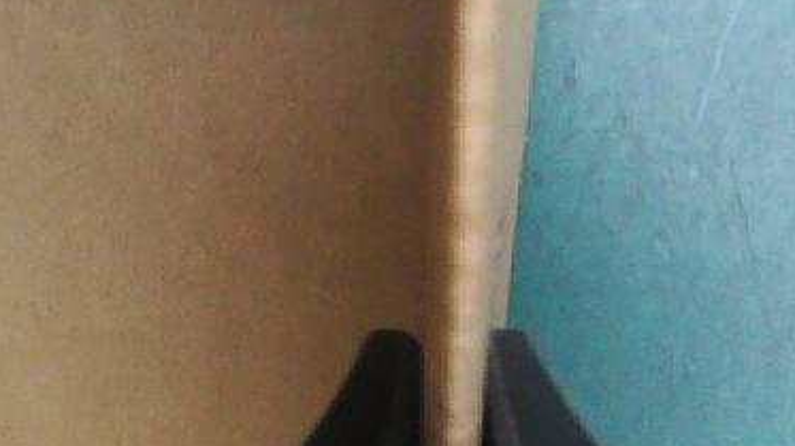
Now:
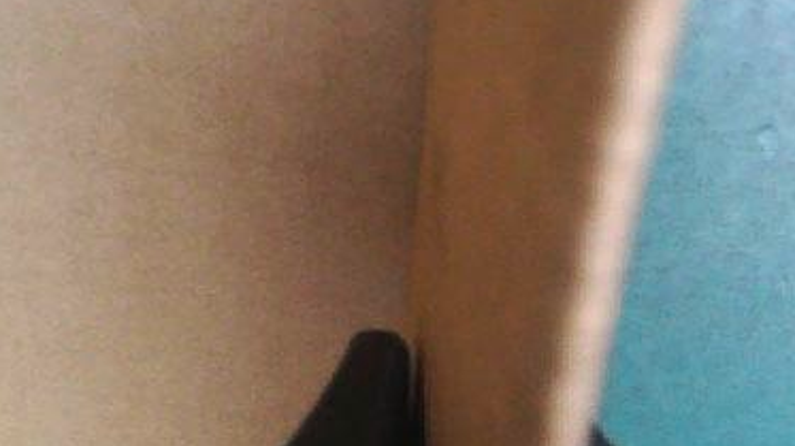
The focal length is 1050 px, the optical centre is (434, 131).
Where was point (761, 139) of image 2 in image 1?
[658, 245]
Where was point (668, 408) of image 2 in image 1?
out of view
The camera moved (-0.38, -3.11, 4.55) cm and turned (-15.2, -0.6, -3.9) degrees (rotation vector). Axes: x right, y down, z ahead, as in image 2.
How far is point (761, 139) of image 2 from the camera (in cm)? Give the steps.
In image 1: (658, 245)
Lens distortion: small
Without the rotation = (658, 245) rotated by (15.2, 0.6, 3.9) degrees = (672, -20)
Disparity in y = -20 - 139 = -159 px
Pixels from centre = -20 - 131 = -151 px
Depth = (focal length * move down - pixels from centre * move ahead) / disparity = (1050 * (-3.11) - (-151) * 4.55) / (-159) = (-3265.5 - (-687.05)) / (-159) = -2578.45 / (-159) = 16.2 cm
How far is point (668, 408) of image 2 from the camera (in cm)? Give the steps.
In image 1: out of view, so can't triangulate
Estimated depth ~ 17.6 cm
